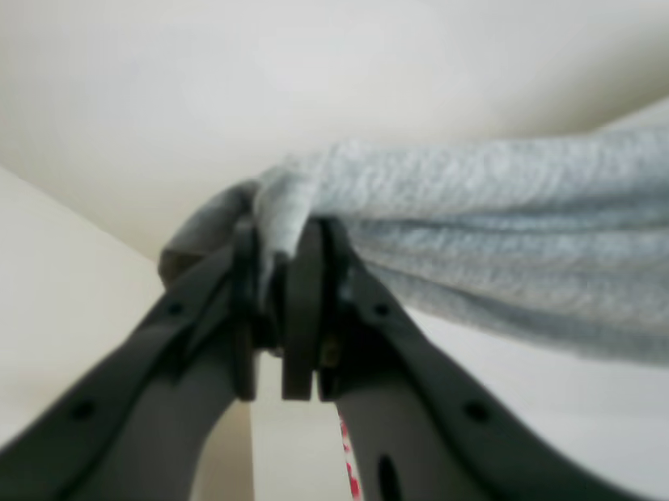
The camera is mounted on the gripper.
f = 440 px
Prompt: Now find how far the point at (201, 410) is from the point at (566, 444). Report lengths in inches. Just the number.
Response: 18.5

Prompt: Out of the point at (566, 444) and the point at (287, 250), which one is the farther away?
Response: point at (566, 444)

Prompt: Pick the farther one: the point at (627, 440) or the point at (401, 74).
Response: point at (401, 74)

